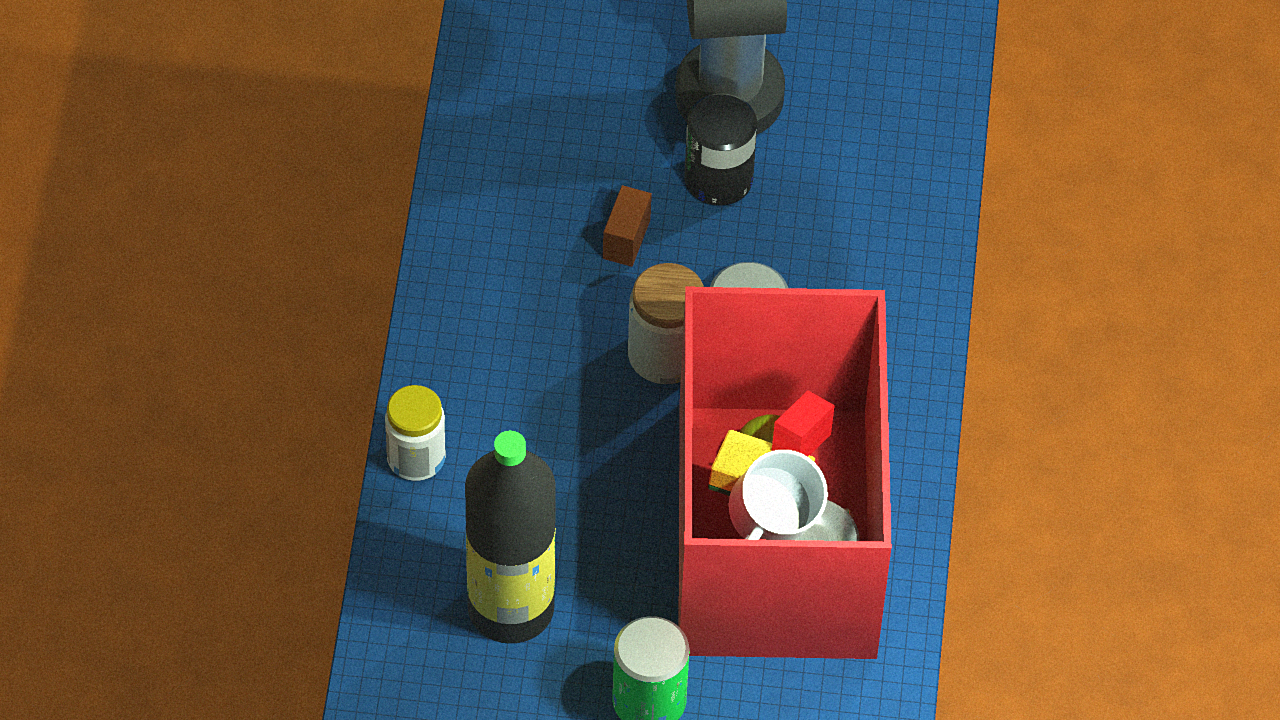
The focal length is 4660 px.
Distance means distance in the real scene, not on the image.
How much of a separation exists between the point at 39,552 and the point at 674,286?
1182mm

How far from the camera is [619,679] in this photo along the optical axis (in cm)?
458.0

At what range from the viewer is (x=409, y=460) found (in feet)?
15.596

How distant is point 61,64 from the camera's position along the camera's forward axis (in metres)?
6.031

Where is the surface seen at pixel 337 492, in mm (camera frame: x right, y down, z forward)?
(-370, 162, 5689)

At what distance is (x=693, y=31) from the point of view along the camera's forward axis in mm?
4890

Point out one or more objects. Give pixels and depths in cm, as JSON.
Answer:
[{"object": "bottle", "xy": [510, 542], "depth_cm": 452.3}, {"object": "can", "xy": [650, 670], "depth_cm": 455.2}]

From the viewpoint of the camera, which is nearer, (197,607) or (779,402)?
(779,402)

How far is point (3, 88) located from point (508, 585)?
66.00 inches

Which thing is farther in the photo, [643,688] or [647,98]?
[647,98]

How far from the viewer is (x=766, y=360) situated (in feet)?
15.636

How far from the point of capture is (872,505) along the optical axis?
4.694 m

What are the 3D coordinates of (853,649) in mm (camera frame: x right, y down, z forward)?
(214, 291, 4674)

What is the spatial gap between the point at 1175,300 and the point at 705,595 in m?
1.452

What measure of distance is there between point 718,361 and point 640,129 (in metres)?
0.378

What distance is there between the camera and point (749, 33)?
4898 mm

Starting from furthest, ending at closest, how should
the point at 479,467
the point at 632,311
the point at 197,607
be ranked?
the point at 197,607, the point at 632,311, the point at 479,467

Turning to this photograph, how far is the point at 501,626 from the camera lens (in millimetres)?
4663
